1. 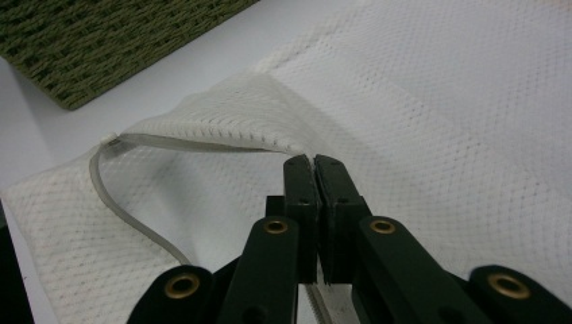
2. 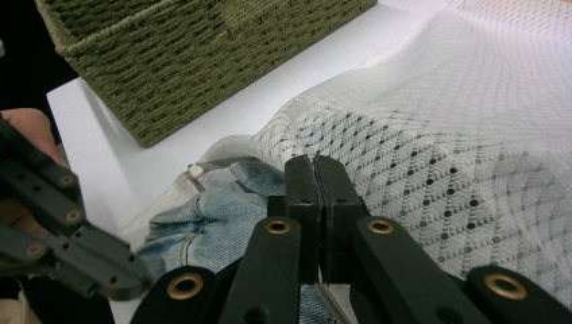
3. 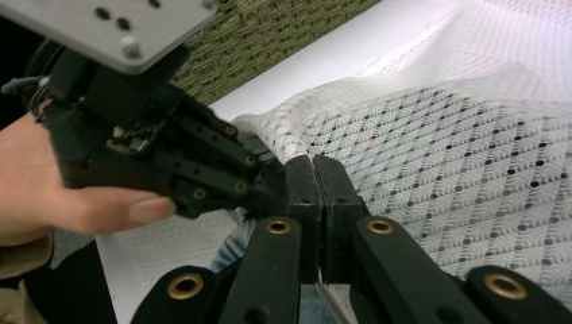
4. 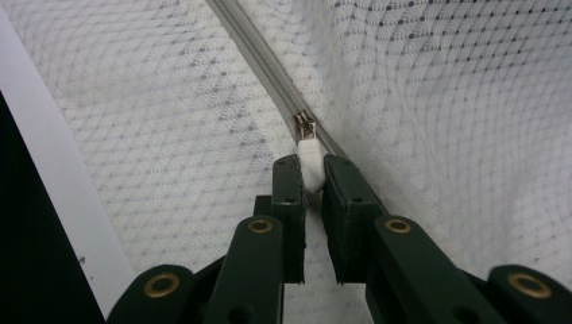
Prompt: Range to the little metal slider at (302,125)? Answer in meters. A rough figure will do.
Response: approx. 0.12 m

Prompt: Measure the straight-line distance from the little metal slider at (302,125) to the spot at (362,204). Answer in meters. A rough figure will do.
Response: approx. 0.05 m

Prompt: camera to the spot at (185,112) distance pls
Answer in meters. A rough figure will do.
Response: approx. 0.14 m

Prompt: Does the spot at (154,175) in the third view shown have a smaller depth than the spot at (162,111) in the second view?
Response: yes

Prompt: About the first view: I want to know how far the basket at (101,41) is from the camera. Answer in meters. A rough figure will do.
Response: approx. 0.27 m

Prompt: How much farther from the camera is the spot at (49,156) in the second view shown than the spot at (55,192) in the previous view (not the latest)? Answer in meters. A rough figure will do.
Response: 0.03 m

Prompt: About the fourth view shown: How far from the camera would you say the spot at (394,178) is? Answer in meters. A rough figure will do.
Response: approx. 0.13 m

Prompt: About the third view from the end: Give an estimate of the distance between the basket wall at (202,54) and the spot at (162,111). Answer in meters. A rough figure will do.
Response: approx. 0.07 m

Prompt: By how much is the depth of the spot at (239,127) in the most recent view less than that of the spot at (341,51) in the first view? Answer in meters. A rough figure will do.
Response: 0.16 m

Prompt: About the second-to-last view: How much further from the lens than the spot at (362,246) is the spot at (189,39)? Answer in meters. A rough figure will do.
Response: approx. 0.21 m

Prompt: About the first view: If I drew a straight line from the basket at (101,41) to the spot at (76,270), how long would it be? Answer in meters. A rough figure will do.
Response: approx. 0.20 m

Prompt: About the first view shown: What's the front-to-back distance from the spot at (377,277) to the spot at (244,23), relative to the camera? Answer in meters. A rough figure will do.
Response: approx. 0.27 m

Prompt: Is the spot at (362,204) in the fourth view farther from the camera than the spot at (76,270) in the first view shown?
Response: no

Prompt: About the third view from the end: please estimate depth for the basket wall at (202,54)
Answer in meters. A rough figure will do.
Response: approx. 0.31 m

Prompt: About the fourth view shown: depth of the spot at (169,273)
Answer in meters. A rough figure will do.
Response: approx. 0.06 m

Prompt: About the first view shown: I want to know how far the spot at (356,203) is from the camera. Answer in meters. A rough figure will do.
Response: approx. 0.08 m

